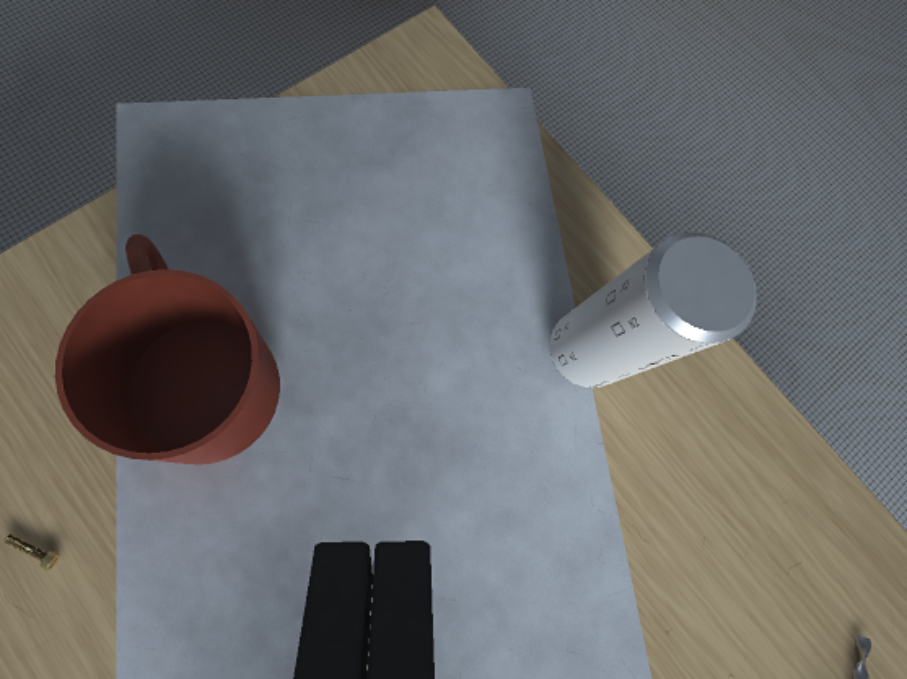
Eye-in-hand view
Operator: Where is the can left-right relative to the gripper fingers, and how far?
Robot: Just about 115 mm right.
Operator: What is the current distance between the fingertips and the mug?
Robot: The gap is 286 mm.
Operator: After going 60 mm forward, am I still short of the bolt? Reply YES or NO.
Robot: YES
Operator: How far in front of the tool tip does the can sit along the tool axis, ignoring sideways offset?
Robot: Estimated 152 mm.
Operator: Which is nearer the fingertip pads, pixel (271, 508) or pixel (445, 277)?
Robot: Closest is pixel (271, 508).
Operator: Does the bolt sit on the left-hand side of the gripper in this picture? Reply YES or NO.
Robot: YES
